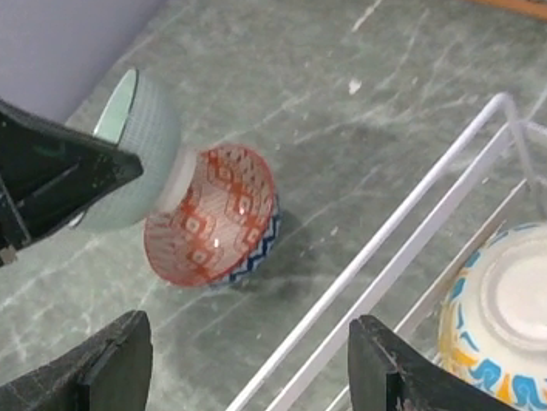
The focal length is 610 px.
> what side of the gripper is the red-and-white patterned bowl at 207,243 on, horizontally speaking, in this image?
left
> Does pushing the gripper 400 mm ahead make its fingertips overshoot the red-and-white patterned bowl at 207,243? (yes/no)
yes
